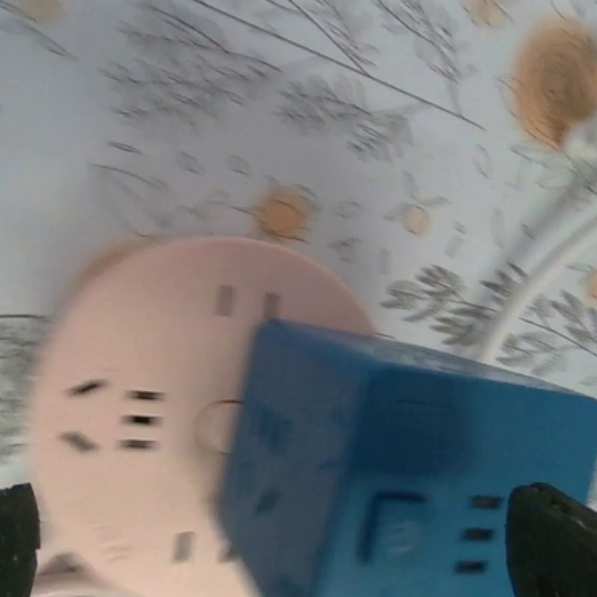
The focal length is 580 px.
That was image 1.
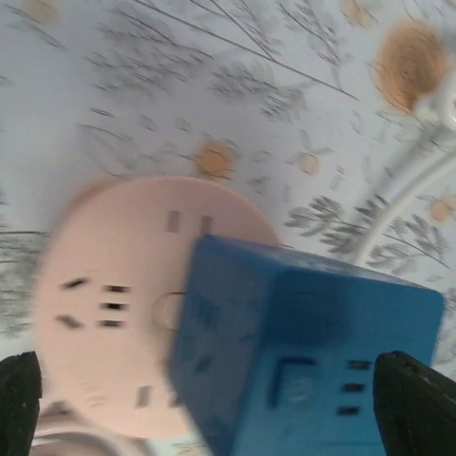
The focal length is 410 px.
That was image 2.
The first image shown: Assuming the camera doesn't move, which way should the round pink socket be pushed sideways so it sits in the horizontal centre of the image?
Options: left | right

right

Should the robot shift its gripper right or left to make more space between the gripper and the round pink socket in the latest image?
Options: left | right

right

